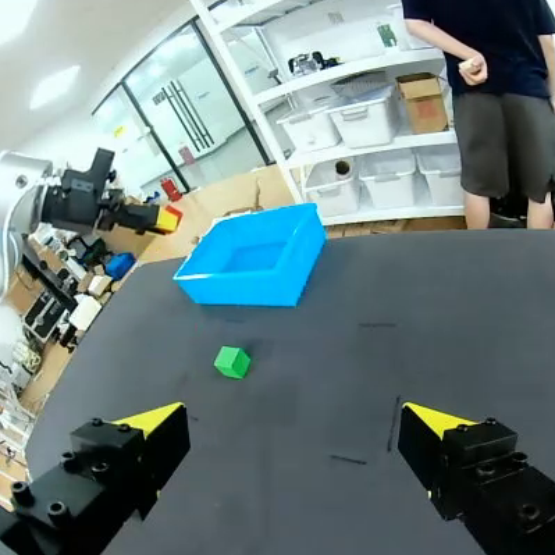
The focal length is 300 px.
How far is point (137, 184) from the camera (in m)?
3.906
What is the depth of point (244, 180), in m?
3.180
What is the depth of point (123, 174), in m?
3.758
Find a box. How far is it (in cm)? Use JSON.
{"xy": [252, 276], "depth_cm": 38.8}
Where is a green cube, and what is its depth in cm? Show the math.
Location: (231, 360)
Endpoints: (214, 360), (249, 365)
Apparent size = sqrt((249 - 214)**2 + (365 - 360)**2) = 35 px
Physical size ~ 4.5 cm
Distance = focal length * physical size / apparent size = 300 * 4.5 / 35 = 38.6 cm
